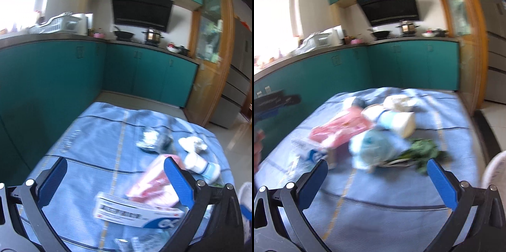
Question: Pick the nearer of the blue cloth located at (x=89, y=139) and point (x=105, y=127).
Answer: blue cloth located at (x=89, y=139)

Question: Out of point (x=63, y=162) and point (x=194, y=55), which one is the farther away?
Answer: point (x=194, y=55)

Question: Can you tell how far point (x=173, y=67) is from the camera (mm)?
Answer: 1378

Question: Compute the norm of the vector from the blue cloth located at (x=89, y=139) to point (x=68, y=222). In mm, please.
Answer: 204

Question: Compute the depth of point (x=68, y=222) in camera coordinates. In mm, please.
Answer: 131

Question: How far is point (x=147, y=107) from where the picture was taken (mm)?
Answer: 1547

Question: What's the distance to point (x=144, y=45) from the camera position (mm)?
Answer: 1265

